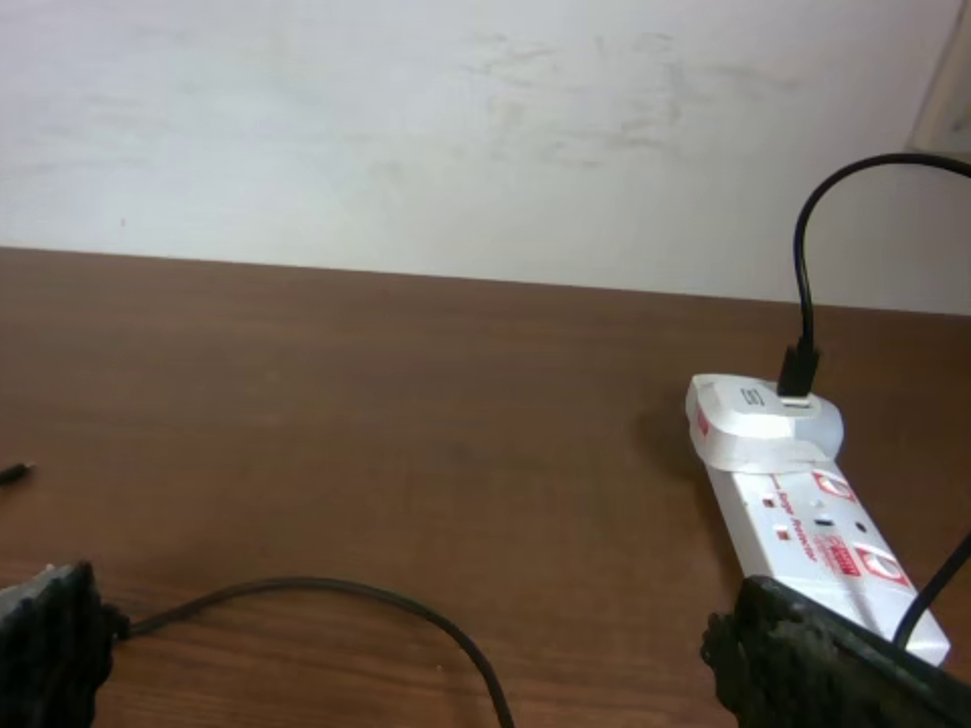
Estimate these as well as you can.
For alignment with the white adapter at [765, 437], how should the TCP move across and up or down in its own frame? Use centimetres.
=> 17.5 centimetres right and 10.3 centimetres down
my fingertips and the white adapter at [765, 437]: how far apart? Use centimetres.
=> around 29.8 centimetres
